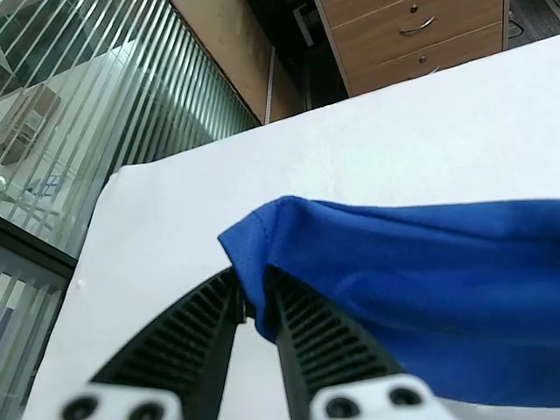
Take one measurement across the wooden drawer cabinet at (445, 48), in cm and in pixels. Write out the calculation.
Physical size ~ 50.8 cm
Edge pixels: (334, 48), (506, 48)
Size in pixels = 506 - 334 = 172 px
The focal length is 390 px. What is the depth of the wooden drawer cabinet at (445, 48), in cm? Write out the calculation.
Depth = focal length * physical size / size in pixels = 390 * 50.8 / 172 = 115.2 cm
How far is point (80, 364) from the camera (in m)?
0.491
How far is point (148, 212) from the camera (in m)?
0.600
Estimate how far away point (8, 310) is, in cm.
53.2
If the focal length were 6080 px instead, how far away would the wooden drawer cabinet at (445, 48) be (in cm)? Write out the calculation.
Depth = focal length * physical size / size in pixels = 6080 * 50.8 / 172 = 1795.7 cm
